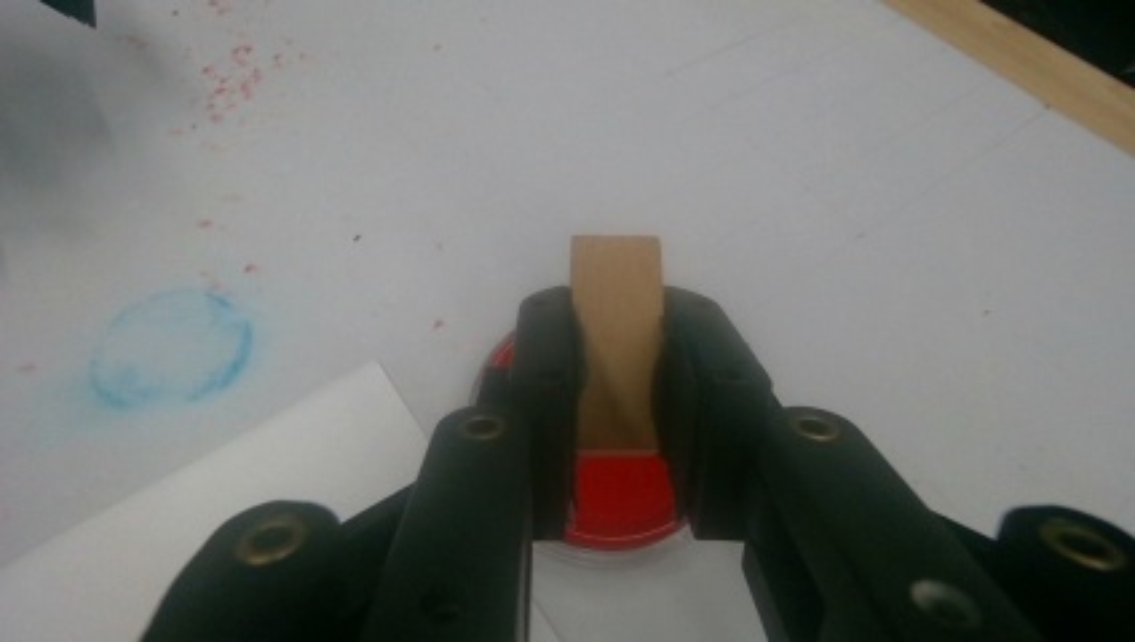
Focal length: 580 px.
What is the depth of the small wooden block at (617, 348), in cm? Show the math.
Real size: about 3.5 cm
Endpoints: (617, 236), (617, 450)
Size in the image = 450 - 236 = 214 px
Depth = focal length * real size / size in the image = 580 * 3.5 / 214 = 9.5 cm
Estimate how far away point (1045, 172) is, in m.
0.266
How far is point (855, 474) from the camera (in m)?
0.063
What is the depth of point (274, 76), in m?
0.261
